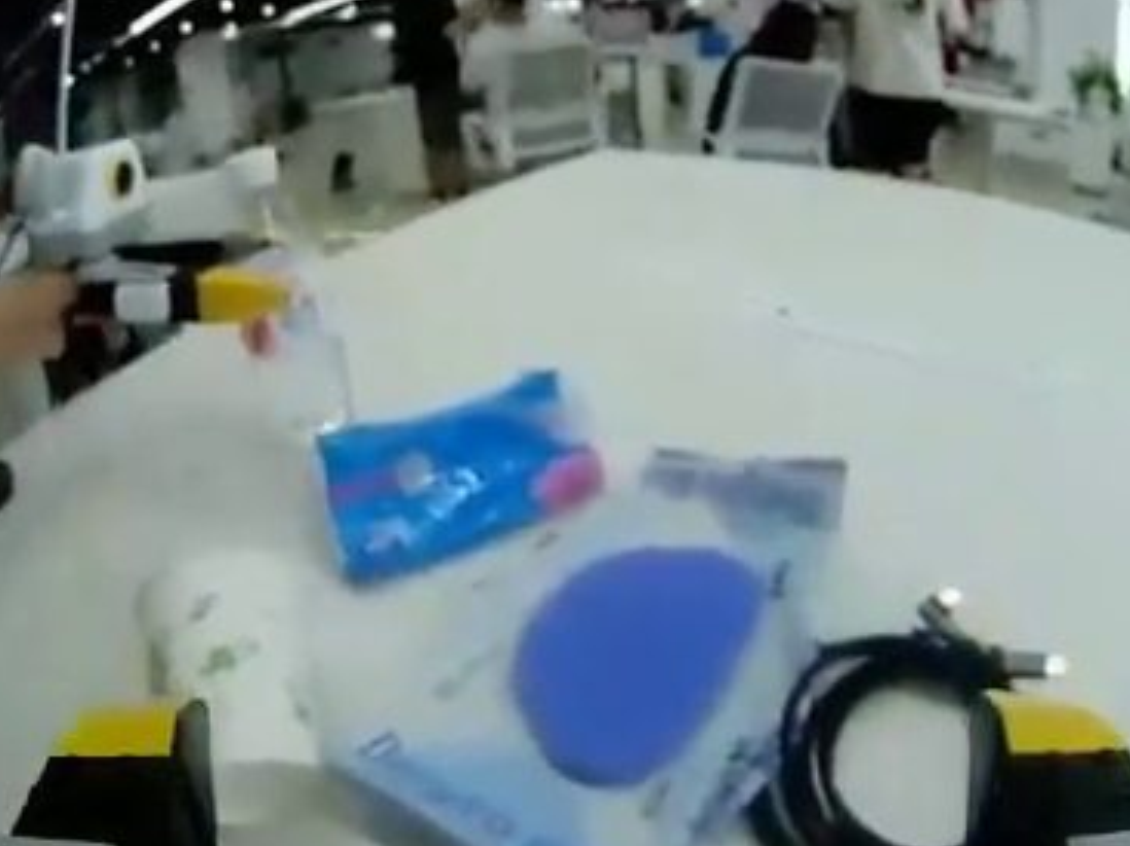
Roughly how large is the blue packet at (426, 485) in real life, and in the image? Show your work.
True size ≈ 12.7 cm
Edge pixels: (331, 513), (584, 440)
Size in the image = sqrt((584 - 331)^2 + (513 - 440)^2) = 263 px
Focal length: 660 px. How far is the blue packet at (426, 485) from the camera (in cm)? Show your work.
Depth = focal length * true size / size in the image = 660 * 12.7 / 263 = 31.9 cm
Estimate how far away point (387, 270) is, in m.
0.640
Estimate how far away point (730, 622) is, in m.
0.228
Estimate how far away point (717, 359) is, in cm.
42.2
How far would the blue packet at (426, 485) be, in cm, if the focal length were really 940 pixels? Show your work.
Depth = focal length * true size / size in the image = 940 * 12.7 / 263 = 45.4 cm
